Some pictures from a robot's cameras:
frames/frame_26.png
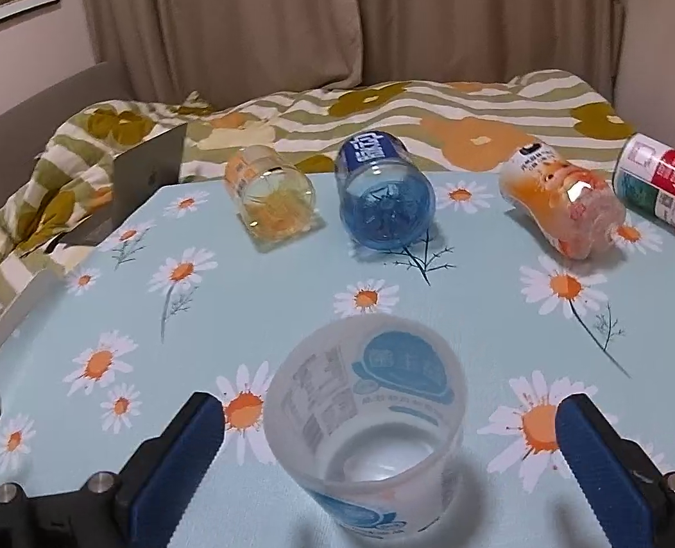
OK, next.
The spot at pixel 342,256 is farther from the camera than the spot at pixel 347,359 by fourteen centimetres.
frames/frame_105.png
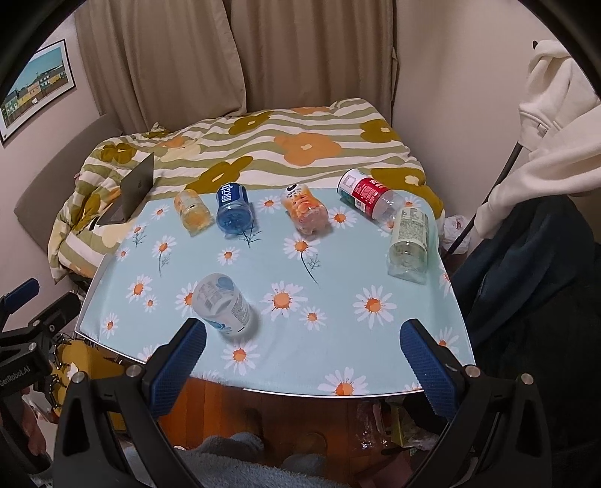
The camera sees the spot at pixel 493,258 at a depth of twenty-five centimetres.
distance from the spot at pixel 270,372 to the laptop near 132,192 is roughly ninety-four centimetres
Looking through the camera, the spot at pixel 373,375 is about twenty-six centimetres away.
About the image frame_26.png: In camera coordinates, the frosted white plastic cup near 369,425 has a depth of eighteen centimetres.
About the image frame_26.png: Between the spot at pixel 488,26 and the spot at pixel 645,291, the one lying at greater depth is the spot at pixel 488,26.
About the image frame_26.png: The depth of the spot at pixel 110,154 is one hundred seven centimetres.
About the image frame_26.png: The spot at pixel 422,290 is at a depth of twenty-four centimetres.
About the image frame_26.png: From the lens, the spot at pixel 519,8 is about one hundred fourteen centimetres away.
